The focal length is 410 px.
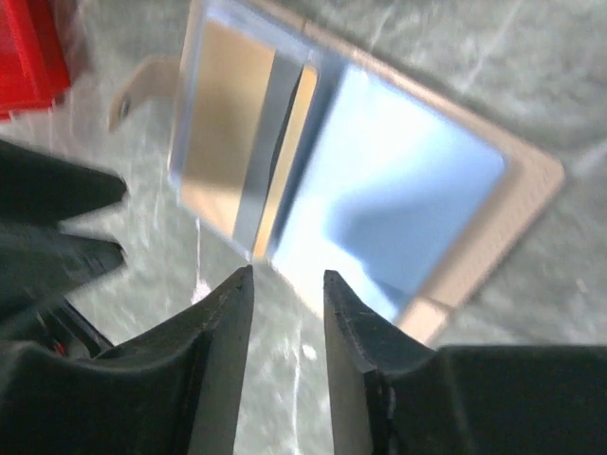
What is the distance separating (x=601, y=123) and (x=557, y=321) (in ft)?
0.200

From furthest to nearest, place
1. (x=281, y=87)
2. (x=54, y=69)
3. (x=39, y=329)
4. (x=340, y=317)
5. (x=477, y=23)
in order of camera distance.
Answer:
(x=39, y=329)
(x=54, y=69)
(x=281, y=87)
(x=477, y=23)
(x=340, y=317)

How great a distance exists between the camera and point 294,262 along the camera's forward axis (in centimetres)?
18.3

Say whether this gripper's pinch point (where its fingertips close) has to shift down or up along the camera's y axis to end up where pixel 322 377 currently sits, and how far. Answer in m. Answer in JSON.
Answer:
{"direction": "down", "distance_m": 0.057}

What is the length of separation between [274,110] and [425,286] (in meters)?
0.086

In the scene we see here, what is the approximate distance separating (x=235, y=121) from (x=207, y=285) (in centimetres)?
11.5

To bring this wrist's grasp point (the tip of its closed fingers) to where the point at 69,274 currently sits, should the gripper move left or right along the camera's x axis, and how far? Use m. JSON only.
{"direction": "left", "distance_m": 0.074}

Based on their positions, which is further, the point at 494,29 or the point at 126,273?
the point at 126,273

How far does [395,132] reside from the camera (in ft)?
0.467

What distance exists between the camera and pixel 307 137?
0.152 metres

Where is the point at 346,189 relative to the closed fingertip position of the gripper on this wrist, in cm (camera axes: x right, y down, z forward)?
(2.3, -3.3, 1.1)

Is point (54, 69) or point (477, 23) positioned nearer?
point (477, 23)

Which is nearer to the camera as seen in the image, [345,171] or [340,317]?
[340,317]

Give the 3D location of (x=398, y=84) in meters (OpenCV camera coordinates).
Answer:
(0.032, -0.048, 0.137)

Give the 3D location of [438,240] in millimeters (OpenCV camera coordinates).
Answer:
(48, 5, 145)

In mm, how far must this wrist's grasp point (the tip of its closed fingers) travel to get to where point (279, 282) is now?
57

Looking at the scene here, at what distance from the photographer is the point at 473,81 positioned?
0.404 feet

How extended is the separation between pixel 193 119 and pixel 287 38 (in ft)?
0.194

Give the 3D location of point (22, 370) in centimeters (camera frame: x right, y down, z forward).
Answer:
(-2.2, 1.1, 3.2)

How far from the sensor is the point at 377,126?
0.145 meters

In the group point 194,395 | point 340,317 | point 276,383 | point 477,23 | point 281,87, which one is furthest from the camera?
point 276,383

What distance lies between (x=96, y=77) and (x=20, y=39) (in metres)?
0.041

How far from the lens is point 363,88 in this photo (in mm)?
144

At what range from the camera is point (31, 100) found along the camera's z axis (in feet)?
0.780

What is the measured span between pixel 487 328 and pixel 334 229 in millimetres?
67

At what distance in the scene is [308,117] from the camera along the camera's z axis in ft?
0.479

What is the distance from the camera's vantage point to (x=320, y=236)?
173 millimetres
